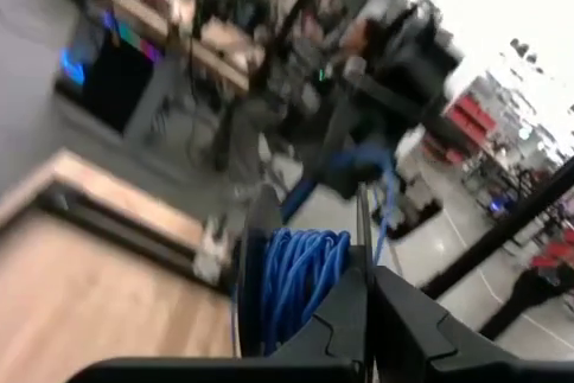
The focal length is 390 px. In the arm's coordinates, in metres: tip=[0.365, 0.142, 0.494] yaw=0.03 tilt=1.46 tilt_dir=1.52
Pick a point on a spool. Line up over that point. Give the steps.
Spool: pixel (294, 285)
Going straight down, the gripper lands: below the image
Gap right in the image ≈ -0.016 m
Gap up in the image ≈ 0.000 m
Image right, in the arm's axes = (cos(yaw), sin(yaw)) = (cos(0.03), sin(0.03)) = (1.000, 0.030)
Image up, in the arm's axes = (-sin(yaw), cos(yaw)) = (-0.030, 1.000)
Move = gap right * image right + gap up * image up = -0.016 * (1.000, 0.030) + 0.000 * (-0.030, 1.000) = (-0.016, 0.000) m
Goal = tip + move = (0.365, 0.142) + (-0.016, 0.000) = (0.349, 0.142) m
Distance to move = sqrt((-0.016)^2 + 0.000^2) = 0.016 m
Lined up before the move (within 0.02 m)? 0.016 < 0.02, so yes
